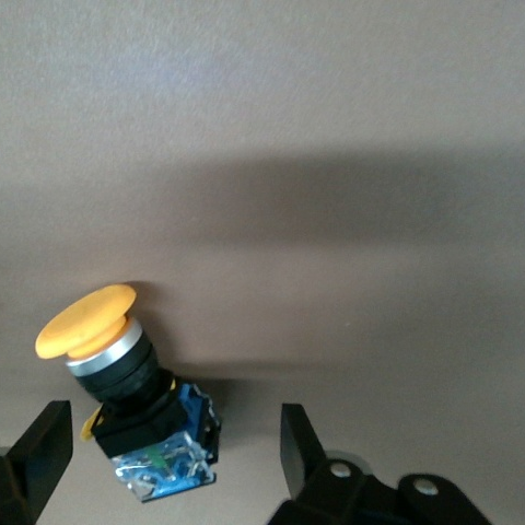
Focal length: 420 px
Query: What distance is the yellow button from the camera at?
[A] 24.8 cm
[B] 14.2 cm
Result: [B] 14.2 cm
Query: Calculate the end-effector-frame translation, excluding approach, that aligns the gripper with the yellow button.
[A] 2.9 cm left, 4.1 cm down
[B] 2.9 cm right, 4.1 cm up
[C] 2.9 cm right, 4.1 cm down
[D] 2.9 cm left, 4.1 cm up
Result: [D] 2.9 cm left, 4.1 cm up
